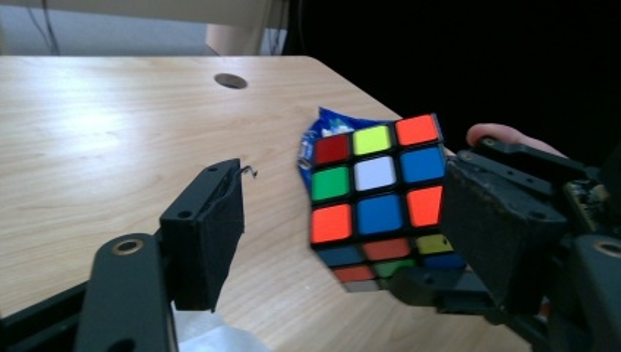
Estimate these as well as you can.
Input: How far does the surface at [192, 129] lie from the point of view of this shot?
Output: 0.353 m
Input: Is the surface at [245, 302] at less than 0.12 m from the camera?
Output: No
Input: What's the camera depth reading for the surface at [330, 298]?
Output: 0.243 m
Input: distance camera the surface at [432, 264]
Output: 0.146 m
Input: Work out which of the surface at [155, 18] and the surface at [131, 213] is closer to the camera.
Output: The surface at [131, 213]
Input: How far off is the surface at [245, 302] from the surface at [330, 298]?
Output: 0.065 m
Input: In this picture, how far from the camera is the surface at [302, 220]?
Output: 0.297 m
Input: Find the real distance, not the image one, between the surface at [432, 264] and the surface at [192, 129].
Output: 0.294 m
